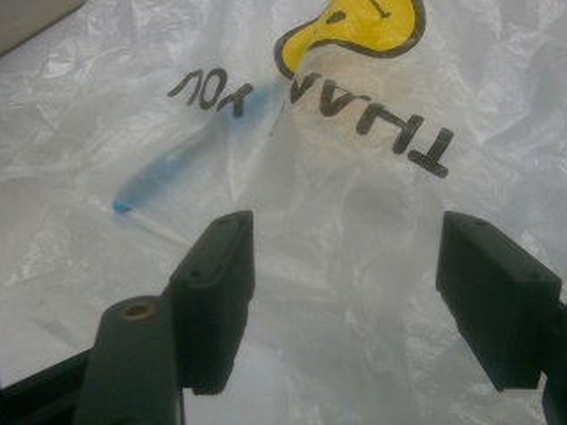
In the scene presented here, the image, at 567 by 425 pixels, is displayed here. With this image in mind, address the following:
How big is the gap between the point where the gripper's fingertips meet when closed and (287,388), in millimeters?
79

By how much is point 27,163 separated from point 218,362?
24.6 cm

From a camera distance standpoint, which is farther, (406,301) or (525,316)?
(406,301)

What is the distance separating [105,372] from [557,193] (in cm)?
20.7

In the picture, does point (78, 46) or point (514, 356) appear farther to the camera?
point (78, 46)

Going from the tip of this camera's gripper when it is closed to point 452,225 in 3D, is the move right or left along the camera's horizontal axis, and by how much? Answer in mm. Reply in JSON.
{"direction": "right", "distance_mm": 23}

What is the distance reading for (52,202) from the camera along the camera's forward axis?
235 mm

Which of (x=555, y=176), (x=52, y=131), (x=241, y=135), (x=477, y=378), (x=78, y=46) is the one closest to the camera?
(x=477, y=378)

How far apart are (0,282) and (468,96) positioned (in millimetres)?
269

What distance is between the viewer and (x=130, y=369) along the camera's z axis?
0.055m

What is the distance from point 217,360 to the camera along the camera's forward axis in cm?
7.3

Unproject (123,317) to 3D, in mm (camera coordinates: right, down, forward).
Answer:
(-27, 18, 67)

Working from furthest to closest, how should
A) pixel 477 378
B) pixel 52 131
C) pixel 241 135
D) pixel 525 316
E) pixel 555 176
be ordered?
pixel 52 131, pixel 241 135, pixel 555 176, pixel 477 378, pixel 525 316

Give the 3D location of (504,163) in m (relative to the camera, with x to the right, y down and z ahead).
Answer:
(0.112, -0.025, 0.187)

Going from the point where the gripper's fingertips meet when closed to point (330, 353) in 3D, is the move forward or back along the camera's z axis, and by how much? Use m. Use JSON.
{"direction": "forward", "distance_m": 0.050}

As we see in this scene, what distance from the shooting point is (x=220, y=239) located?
0.088 metres

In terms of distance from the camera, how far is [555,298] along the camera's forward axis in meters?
0.065

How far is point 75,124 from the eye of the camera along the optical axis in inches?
10.80

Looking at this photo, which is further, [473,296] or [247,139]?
[247,139]

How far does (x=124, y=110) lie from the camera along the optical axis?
0.275 metres

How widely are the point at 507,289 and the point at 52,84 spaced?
342 millimetres

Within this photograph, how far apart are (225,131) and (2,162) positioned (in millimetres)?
150

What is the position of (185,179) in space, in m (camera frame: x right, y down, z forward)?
(-0.056, -0.019, 0.226)

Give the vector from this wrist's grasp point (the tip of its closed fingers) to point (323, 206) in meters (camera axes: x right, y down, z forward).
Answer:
(0.003, -0.010, 0.082)

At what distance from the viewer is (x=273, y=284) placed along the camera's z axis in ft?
0.598

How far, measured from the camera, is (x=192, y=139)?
24.4 centimetres
